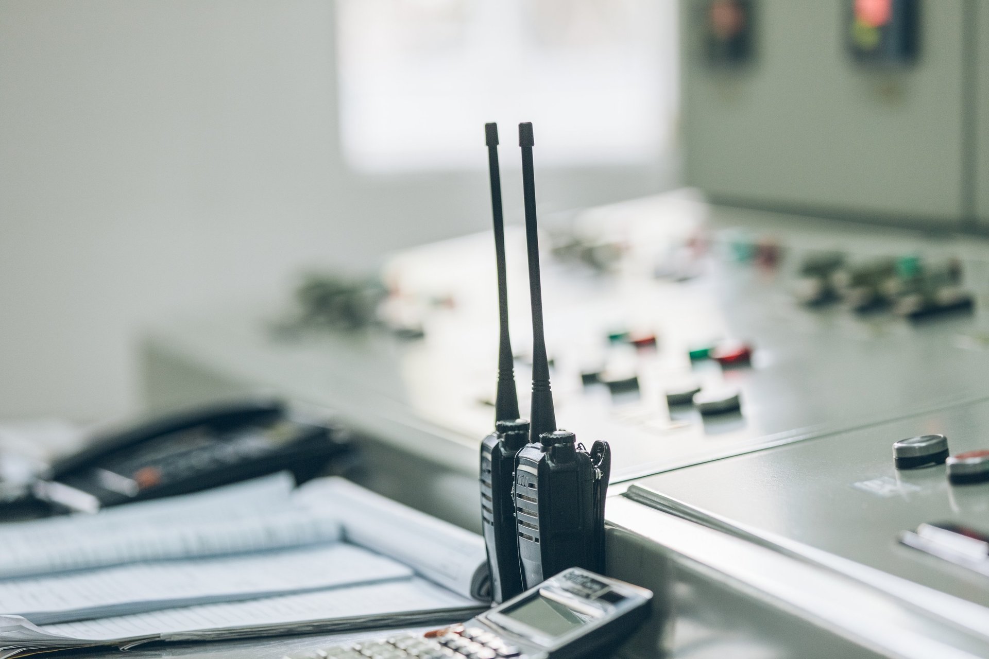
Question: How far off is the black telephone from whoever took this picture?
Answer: 1178 mm

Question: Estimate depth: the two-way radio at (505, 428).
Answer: 873 mm

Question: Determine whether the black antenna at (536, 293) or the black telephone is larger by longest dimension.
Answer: the black telephone

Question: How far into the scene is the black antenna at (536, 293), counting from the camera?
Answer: 838 mm

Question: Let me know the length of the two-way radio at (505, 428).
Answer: 256 mm

